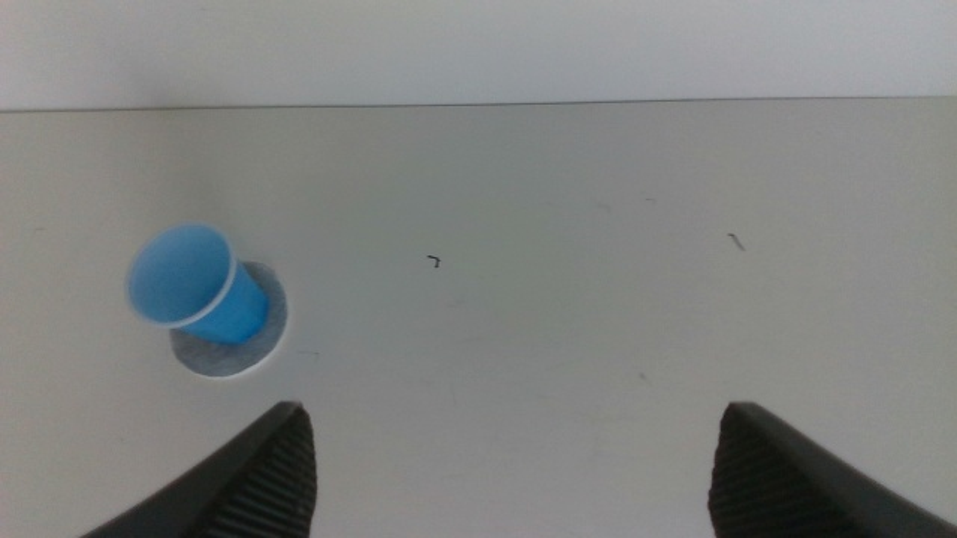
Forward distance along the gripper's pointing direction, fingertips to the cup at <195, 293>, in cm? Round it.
Looks like 30cm.
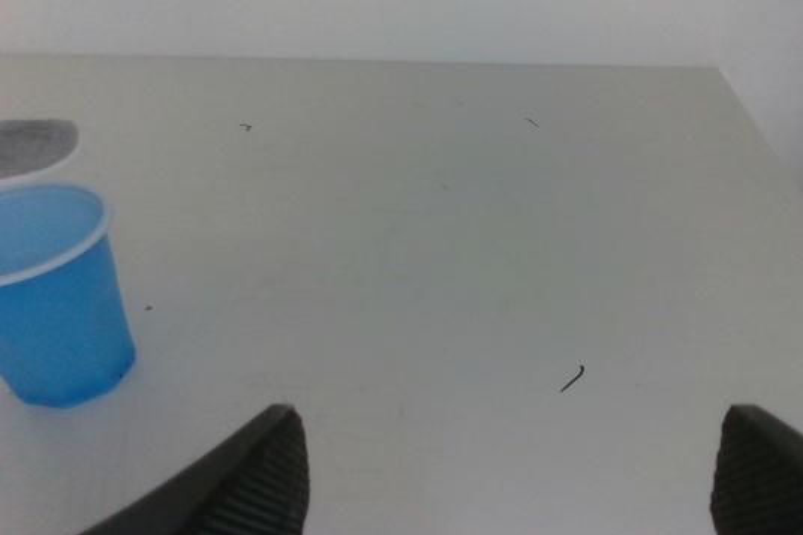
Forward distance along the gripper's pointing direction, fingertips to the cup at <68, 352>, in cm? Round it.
Looks like 14cm.
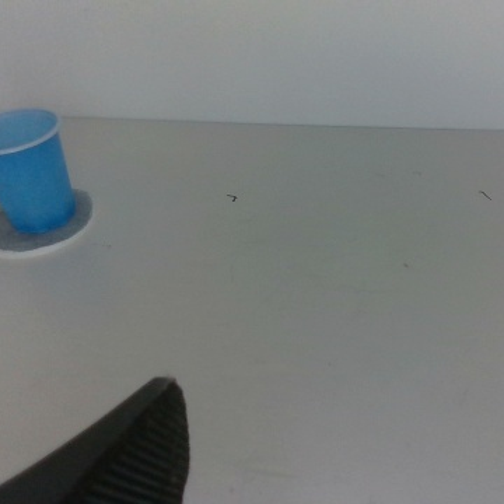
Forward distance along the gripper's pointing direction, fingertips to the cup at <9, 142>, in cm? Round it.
Looks like 36cm.
